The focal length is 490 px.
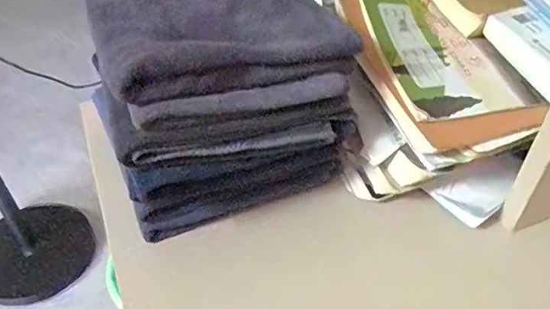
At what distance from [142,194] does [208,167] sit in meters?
0.050

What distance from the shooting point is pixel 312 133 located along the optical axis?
14.48 inches

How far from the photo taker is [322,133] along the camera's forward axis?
0.372m

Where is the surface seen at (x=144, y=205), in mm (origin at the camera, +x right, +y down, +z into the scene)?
(-96, 38, 364)

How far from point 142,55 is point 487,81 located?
26.8cm

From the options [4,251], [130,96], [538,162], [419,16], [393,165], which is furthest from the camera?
[4,251]

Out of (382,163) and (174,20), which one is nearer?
(174,20)

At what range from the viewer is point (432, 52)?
0.417m

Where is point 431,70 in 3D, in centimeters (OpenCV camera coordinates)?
(12.7, -6.8, 40.2)

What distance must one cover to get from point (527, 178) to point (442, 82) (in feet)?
0.317

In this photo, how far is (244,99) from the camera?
0.346 meters

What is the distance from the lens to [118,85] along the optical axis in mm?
319

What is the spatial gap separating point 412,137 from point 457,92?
5.8 centimetres

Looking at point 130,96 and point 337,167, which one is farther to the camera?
point 337,167

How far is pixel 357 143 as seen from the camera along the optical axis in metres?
0.419

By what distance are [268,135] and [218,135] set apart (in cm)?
3.8

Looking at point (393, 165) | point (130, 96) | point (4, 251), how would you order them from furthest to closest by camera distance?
point (4, 251) > point (393, 165) > point (130, 96)

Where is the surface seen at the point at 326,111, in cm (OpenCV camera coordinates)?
(3.8, -3.2, 36.3)

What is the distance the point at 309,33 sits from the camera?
36.5 cm

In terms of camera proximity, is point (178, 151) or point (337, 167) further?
point (337, 167)

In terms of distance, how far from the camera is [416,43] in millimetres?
424

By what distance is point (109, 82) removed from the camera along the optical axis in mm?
324

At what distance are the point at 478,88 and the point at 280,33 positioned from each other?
164mm
